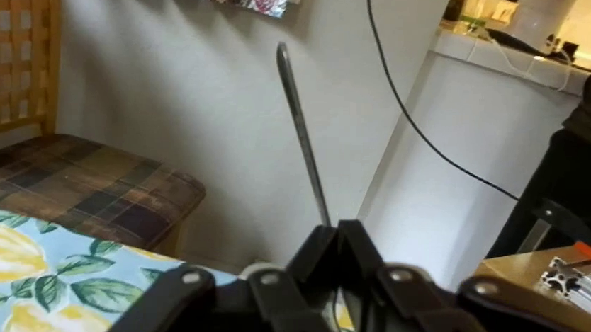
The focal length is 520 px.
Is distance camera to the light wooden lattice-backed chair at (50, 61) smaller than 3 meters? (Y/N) Y
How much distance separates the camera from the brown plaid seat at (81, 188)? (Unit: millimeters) 1042 millimeters
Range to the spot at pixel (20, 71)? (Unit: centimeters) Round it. 111 centimeters
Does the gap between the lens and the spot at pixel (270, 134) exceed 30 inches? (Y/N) Y
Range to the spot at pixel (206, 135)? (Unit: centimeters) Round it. 139 centimeters
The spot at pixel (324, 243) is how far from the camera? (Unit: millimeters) 150 millimeters
